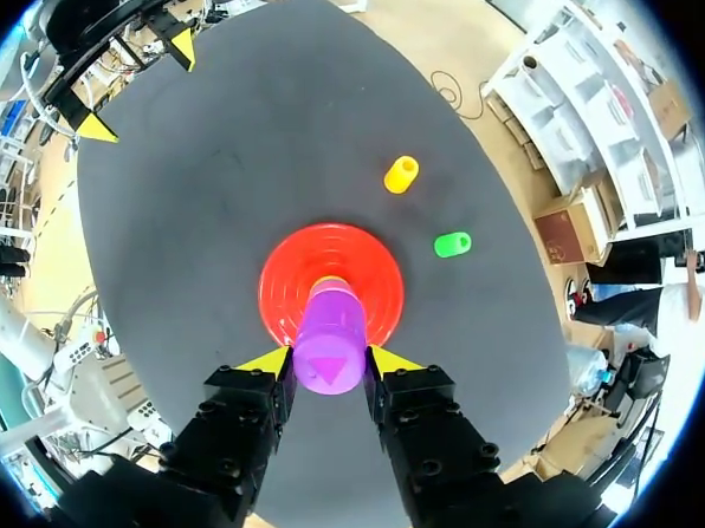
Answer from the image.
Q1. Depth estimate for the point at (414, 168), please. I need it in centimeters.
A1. 26.4 centimeters.

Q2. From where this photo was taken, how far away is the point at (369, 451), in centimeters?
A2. 30.0 centimeters.

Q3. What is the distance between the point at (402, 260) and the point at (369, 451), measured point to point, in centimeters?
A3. 29.1 centimeters.

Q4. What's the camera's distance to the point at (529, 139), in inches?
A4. 43.6 inches.

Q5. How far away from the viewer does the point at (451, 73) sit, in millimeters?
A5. 1128 millimeters.

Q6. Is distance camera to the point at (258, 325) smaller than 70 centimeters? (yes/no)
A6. Yes.

